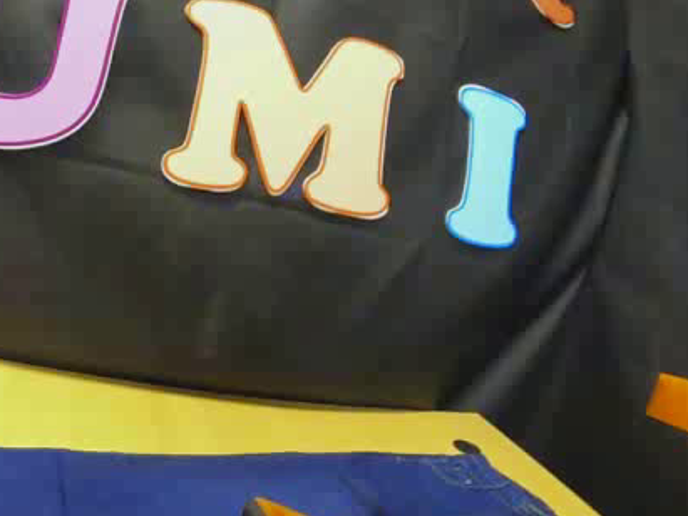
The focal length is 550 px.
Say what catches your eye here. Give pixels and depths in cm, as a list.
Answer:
- yellow table (44,396): 52.6 cm
- waist (511,513): 61.0 cm

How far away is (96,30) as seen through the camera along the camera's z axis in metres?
0.549

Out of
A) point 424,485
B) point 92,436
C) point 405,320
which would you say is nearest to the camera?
point 92,436

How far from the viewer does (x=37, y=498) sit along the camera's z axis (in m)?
0.347

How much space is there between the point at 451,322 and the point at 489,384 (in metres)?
0.203

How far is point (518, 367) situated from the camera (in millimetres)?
1022

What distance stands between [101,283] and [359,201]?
37.8 cm

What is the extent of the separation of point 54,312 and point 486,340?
735 mm

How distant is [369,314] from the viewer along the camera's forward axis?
82.2 cm

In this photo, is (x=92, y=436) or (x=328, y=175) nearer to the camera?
(x=92, y=436)

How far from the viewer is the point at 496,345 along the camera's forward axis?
0.980 m

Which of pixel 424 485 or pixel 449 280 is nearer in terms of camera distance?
pixel 424 485

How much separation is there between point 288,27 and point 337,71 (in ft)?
0.310

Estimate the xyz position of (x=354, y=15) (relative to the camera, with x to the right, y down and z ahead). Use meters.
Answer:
(0.049, -0.397, 0.731)

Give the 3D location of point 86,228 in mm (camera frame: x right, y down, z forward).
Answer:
(-309, -43, 592)

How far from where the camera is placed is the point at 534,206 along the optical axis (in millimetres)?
956

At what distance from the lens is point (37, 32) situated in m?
0.517

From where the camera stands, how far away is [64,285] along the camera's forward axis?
0.593m
